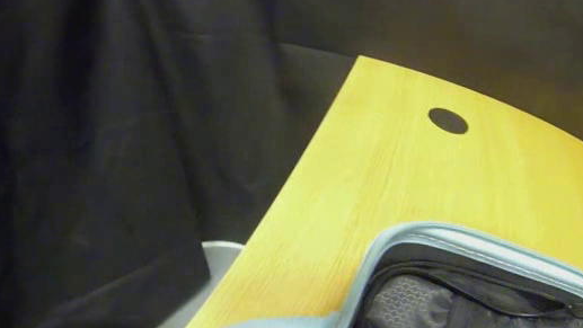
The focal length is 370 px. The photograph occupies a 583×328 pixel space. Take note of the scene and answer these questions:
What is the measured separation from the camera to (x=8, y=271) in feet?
1.431

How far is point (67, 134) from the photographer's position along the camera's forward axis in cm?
48.0

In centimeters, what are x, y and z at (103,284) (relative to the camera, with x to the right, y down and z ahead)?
(-35.4, 26.7, 59.0)

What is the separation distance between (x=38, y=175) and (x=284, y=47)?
46.4 centimetres

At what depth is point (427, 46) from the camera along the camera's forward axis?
0.494 meters

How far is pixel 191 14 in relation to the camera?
0.536 meters

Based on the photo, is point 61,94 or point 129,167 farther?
point 129,167

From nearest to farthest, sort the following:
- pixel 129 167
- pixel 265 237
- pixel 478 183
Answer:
1. pixel 265 237
2. pixel 478 183
3. pixel 129 167

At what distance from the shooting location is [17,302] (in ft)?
1.479

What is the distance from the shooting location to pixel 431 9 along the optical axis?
448 millimetres

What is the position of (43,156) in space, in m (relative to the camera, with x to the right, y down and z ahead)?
(-0.373, -0.022, 0.456)

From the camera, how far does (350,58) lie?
0.553 metres

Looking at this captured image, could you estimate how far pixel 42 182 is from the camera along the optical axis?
18.23 inches

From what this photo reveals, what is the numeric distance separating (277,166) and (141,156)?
27.4 cm

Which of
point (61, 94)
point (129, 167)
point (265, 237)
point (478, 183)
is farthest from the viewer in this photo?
point (129, 167)

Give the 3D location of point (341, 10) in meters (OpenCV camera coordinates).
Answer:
(0.091, -0.258, 0.500)

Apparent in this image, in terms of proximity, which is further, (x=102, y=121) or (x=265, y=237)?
(x=102, y=121)

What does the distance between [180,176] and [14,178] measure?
31.5 centimetres

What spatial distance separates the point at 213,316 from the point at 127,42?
499 mm

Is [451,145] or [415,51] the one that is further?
[415,51]

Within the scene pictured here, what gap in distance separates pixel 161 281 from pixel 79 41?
1.848 feet

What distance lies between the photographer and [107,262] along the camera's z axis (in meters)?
0.589

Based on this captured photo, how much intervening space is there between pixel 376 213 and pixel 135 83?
1.493 ft
